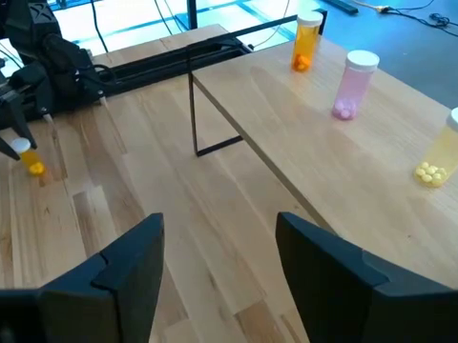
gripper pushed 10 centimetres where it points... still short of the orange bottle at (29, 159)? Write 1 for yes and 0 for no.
1
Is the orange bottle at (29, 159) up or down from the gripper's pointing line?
Go down.
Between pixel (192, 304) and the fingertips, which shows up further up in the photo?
In the photo, the fingertips appear further up.
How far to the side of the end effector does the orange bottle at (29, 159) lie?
About 26.5 centimetres left, I think.
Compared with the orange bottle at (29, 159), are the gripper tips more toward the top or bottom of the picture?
The gripper tips are closer to the bottom edge than the orange bottle at (29, 159).
